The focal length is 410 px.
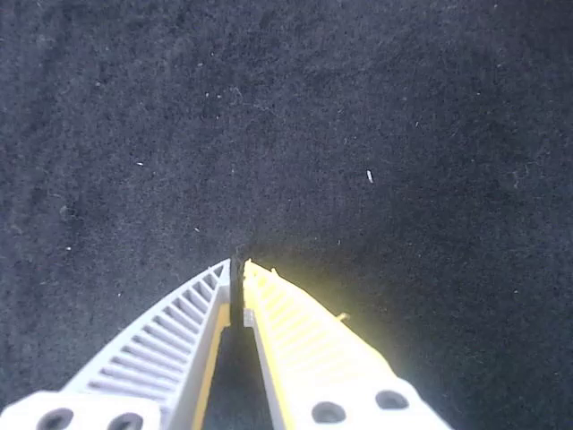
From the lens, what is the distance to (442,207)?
14.0cm

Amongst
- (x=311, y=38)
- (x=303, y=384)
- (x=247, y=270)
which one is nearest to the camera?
(x=303, y=384)

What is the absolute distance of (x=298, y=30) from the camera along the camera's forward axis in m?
0.14

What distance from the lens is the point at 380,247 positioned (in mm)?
138

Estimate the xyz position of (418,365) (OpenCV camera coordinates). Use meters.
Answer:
(0.047, 0.052, 0.136)

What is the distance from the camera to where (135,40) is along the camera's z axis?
143 millimetres

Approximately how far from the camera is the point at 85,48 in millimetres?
143

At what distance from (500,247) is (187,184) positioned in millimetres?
109

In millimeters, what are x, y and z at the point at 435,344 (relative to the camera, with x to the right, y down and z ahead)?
(53, 45, 136)

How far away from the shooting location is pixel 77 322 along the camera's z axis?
0.14 meters

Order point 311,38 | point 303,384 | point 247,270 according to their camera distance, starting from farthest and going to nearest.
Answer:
1. point 311,38
2. point 247,270
3. point 303,384

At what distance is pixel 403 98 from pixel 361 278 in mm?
64

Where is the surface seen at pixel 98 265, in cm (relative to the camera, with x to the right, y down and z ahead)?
(-6.0, 1.9, 13.7)

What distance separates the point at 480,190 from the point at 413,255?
32 millimetres

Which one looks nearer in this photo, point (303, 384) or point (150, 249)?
point (303, 384)

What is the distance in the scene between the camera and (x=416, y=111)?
142mm

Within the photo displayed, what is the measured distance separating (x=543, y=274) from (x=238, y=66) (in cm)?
12.6

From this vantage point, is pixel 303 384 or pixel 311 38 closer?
pixel 303 384

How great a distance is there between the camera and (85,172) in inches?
5.50

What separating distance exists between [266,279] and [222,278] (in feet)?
0.04

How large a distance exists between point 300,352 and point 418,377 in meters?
0.07

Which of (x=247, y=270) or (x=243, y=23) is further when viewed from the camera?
(x=243, y=23)

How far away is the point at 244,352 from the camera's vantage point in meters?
0.13
